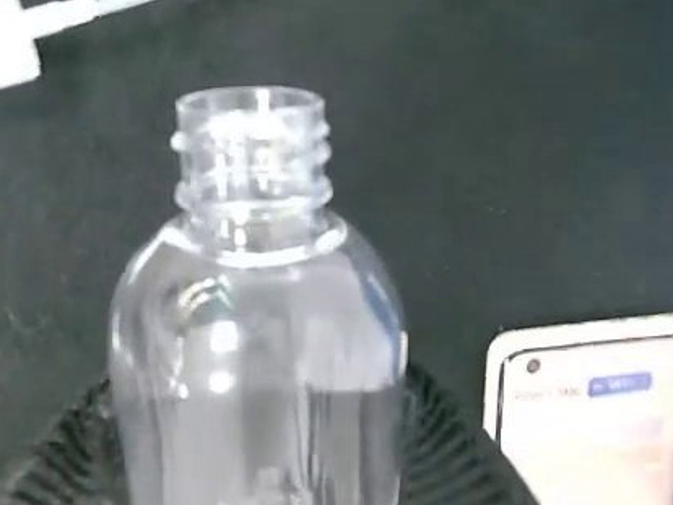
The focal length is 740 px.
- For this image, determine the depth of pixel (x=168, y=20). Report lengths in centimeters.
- 18.7 cm
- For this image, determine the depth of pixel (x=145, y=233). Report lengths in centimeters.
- 19.6 cm
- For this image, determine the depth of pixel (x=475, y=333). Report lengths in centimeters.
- 22.8 cm
